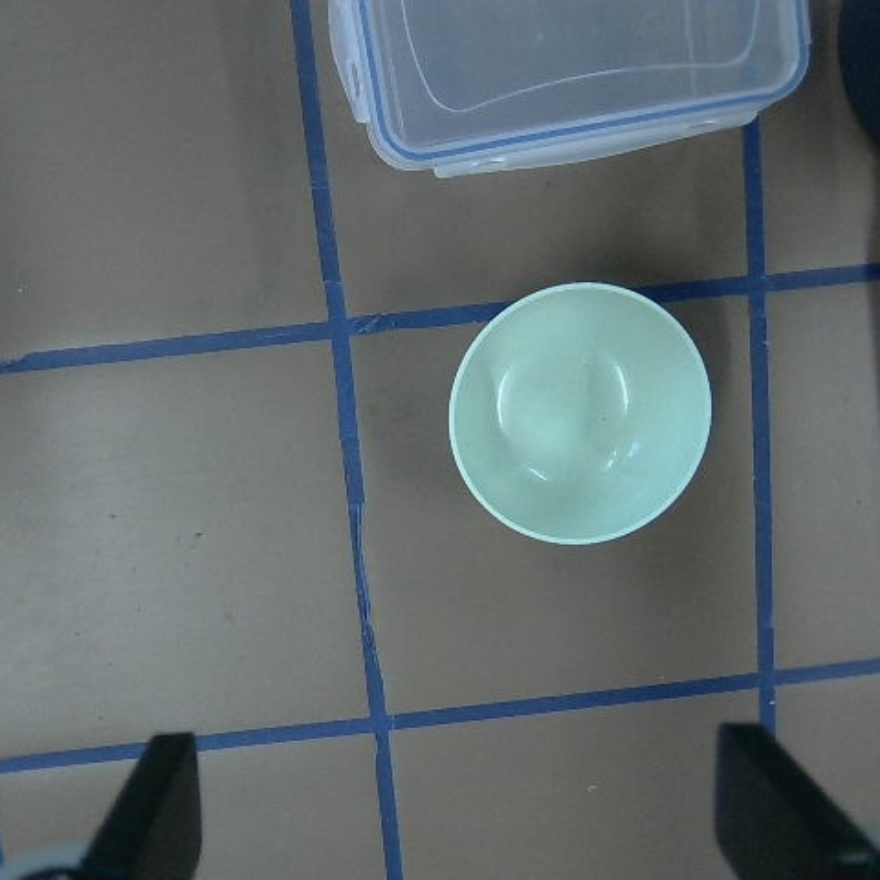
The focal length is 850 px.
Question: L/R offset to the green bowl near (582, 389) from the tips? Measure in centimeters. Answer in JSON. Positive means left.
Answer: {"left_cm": -9.7}

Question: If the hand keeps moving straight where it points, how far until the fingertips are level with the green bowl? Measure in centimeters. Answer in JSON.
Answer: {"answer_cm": 33.4}

